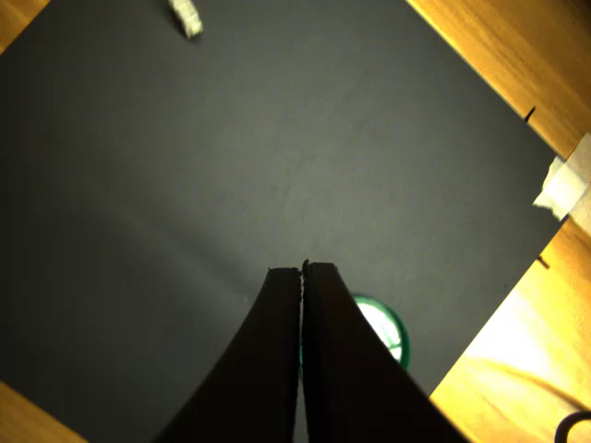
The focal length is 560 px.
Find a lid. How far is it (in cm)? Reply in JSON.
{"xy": [388, 327], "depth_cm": 35.8}
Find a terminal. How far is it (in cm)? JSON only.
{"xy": [187, 16], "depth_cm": 31.4}
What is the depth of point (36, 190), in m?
0.319
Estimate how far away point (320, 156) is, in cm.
34.2
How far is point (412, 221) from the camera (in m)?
0.354
